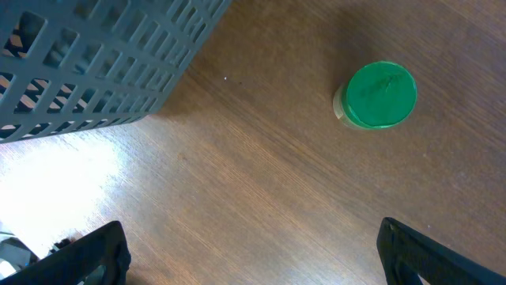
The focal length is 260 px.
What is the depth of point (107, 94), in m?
0.232
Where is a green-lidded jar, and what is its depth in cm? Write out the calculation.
Location: (375, 101)
Edge pixels: (355, 74), (398, 123)
Span in the image = sqrt((398 - 355)**2 + (123 - 74)**2) = 65 px
Real span ~ 6.4 cm
Depth = focal length * real span / span in the image = 260 * 6.4 / 65 = 25.6 cm
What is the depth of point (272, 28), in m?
0.349
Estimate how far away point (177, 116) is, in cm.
37.4
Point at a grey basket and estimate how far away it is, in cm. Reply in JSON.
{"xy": [97, 55], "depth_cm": 18.3}
